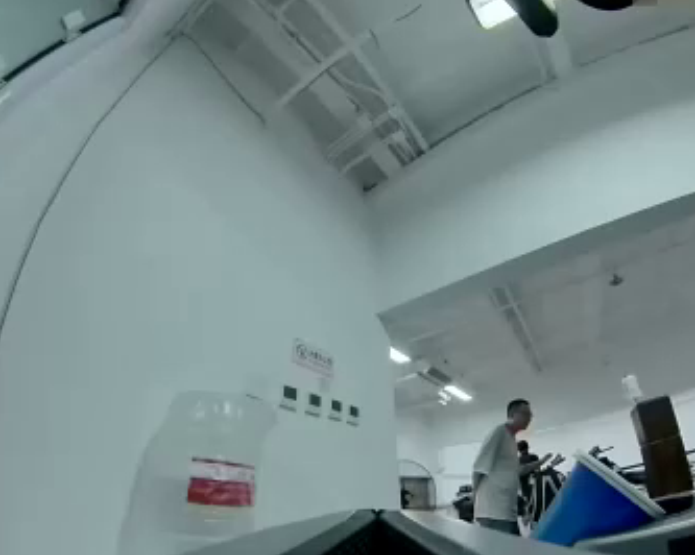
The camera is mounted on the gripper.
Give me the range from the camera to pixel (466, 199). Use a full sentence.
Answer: Measured from the camera, pixel (466, 199) is 2.146 m away.
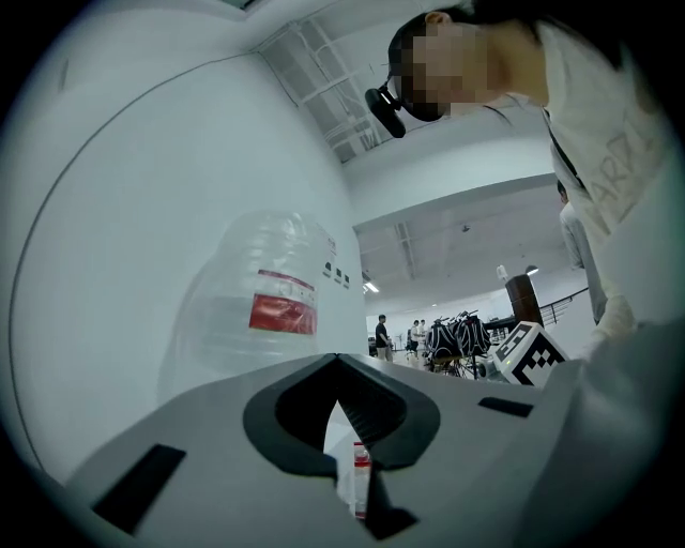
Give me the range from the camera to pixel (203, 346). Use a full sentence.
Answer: Measured from the camera, pixel (203, 346) is 0.224 m away.
